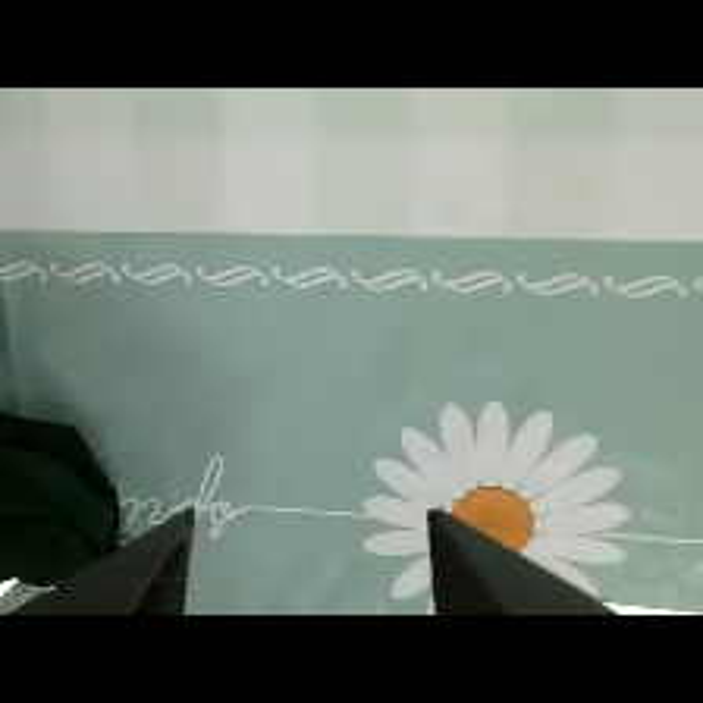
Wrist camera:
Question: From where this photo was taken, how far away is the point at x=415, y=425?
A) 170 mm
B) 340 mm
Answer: B

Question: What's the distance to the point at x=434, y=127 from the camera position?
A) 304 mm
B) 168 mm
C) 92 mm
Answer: A

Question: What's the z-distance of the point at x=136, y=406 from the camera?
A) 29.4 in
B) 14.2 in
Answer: B

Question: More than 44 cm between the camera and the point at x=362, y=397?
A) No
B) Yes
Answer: A

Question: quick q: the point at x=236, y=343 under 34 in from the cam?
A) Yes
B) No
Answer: A

